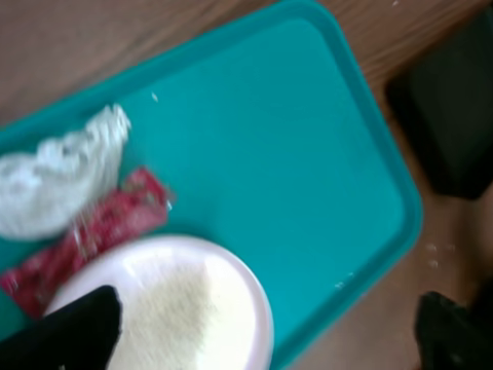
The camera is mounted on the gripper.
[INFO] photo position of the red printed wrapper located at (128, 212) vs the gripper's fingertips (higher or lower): higher
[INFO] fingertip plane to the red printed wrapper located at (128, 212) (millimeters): 147
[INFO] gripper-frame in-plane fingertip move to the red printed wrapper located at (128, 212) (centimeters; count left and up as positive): +11, -6
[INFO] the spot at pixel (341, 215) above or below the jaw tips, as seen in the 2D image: above
